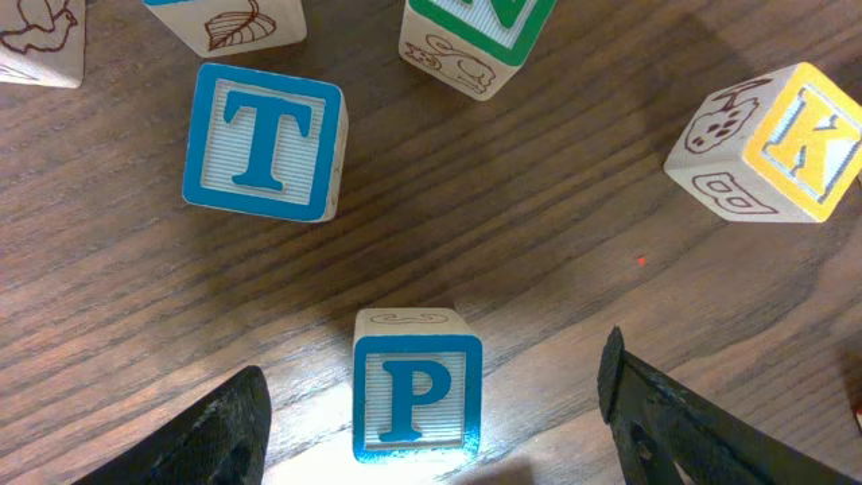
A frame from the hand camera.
Between saying the yellow-sided cube @ (764, 159) is on the photo's right and saying it is on the photo's left, which is accurate, the second or the first?
A: the second
B: the first
B: the first
Taking the yellow-sided cube @ (764, 159) as zero, is the gripper's sideways error toward the camera's left or right?
A: right
B: left
B: left
Should the camera pan right to bring the blue-lettered cube @ (267, 132) to the centre of the shot?
A: no
B: yes
A: no
